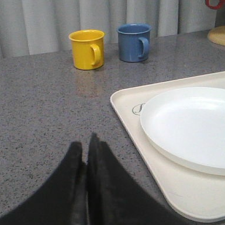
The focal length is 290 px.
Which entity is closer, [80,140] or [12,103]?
[80,140]

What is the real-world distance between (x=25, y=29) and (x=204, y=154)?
0.52 metres

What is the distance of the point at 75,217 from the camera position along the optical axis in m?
0.07

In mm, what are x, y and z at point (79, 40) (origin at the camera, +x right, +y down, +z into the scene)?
(-67, -146, 572)

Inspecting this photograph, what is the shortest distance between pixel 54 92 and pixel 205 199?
0.32 m

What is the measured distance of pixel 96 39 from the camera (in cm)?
56.7

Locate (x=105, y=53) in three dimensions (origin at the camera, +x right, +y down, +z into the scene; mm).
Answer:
(-17, -143, 689)

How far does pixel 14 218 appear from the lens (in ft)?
0.21

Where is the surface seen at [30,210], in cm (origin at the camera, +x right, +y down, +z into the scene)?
(-1.9, 2.3, 6.8)

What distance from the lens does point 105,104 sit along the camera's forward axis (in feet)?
1.57

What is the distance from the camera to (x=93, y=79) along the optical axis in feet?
1.86

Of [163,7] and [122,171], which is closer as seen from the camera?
[122,171]

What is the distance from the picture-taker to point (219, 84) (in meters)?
0.52

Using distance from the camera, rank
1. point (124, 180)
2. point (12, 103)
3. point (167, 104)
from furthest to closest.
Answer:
point (12, 103), point (167, 104), point (124, 180)

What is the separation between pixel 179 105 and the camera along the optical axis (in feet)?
1.49

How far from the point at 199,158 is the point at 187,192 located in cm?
5.6

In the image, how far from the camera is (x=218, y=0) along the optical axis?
703 millimetres

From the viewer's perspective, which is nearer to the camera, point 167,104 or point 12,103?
point 167,104

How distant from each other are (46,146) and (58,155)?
0.03m

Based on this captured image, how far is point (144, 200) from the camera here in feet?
0.25

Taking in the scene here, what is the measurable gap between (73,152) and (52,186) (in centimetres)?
2.6

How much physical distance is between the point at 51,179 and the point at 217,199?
0.859 feet

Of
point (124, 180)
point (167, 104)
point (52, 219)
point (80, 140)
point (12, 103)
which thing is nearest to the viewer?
point (52, 219)
